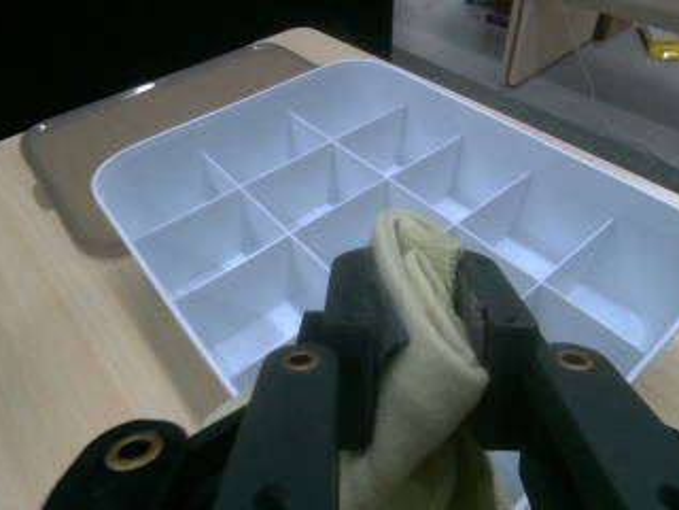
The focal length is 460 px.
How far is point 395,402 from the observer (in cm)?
7.7

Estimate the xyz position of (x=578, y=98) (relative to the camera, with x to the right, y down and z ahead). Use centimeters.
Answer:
(107.2, -70.1, 200.1)

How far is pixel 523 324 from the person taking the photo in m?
0.073

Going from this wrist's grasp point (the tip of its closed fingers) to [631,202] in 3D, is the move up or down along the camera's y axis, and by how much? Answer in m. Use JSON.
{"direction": "up", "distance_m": 0.037}

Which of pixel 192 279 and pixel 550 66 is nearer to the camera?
pixel 192 279

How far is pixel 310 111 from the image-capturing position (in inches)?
15.04

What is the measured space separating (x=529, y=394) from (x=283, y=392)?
3.8 cm

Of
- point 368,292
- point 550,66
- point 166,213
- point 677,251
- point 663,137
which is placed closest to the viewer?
point 368,292

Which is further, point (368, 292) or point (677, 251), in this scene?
point (677, 251)

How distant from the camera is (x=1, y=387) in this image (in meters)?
0.294

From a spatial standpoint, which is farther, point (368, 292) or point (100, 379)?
point (100, 379)

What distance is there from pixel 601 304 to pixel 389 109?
0.221 m

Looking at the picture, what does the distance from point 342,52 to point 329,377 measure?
569 millimetres

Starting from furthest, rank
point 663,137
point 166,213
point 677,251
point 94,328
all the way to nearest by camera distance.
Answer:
point 663,137, point 166,213, point 94,328, point 677,251

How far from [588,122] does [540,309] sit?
1977 millimetres

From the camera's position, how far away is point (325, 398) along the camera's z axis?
6.1cm

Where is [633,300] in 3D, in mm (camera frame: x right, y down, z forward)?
(188, 29, 282)

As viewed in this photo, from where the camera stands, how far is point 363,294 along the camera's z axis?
0.273 ft

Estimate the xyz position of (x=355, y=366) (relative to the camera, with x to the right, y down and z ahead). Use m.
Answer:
(0.003, 0.018, 0.074)

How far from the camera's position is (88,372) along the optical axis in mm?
296

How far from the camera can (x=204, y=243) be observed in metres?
0.323

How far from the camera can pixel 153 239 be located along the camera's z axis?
0.297 meters

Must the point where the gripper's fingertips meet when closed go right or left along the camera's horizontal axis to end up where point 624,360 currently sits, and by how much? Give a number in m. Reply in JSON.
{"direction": "right", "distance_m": 0.126}

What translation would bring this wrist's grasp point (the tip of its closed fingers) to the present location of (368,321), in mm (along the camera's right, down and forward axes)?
(-11, 4, -37)

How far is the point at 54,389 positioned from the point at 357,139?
26.4 cm

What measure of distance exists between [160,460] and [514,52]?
231.9 centimetres

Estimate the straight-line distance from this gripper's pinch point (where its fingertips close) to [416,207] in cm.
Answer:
19.4
